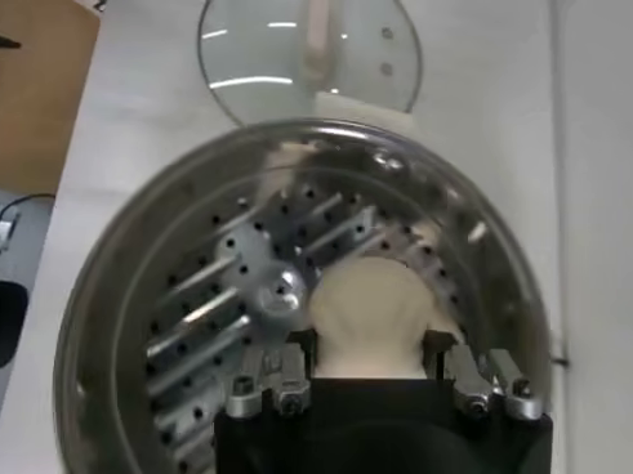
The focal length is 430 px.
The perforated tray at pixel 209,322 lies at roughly 31.9 cm from the camera.
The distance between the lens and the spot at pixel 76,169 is 49.8 cm.
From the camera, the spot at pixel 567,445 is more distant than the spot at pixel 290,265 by 12.9 cm.
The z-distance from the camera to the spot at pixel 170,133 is 51.2 cm.
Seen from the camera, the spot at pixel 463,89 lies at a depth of 55.9 cm.
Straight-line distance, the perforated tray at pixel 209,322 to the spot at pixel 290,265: 7.3 cm.
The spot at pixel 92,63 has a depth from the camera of 53.0 cm.
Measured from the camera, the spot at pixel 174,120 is 51.6 cm away.
